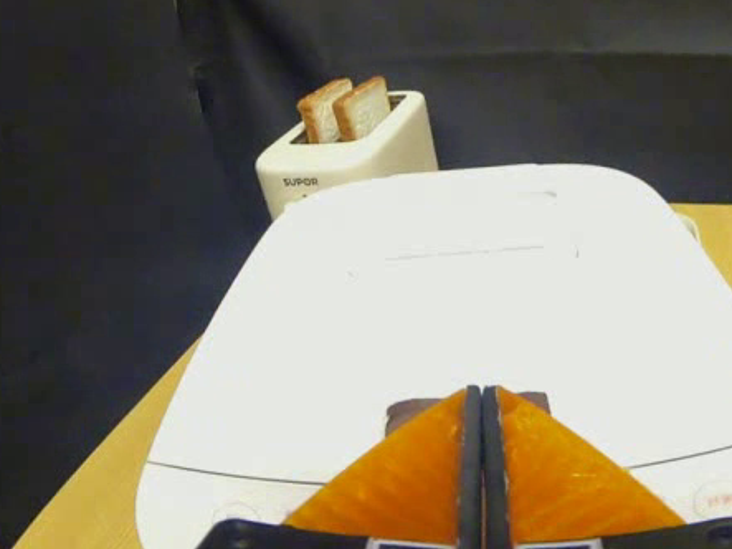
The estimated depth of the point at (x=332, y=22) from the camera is 65 centimeters.
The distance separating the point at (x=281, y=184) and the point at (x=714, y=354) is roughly 38 centimeters.
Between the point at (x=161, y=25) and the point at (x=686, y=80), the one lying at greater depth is the point at (x=161, y=25).
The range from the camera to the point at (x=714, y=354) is 16 centimeters.
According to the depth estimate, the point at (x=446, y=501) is 10 centimeters from the camera.
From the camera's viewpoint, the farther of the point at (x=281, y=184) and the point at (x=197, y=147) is the point at (x=197, y=147).
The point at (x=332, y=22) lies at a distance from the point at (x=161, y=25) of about 26 centimeters.
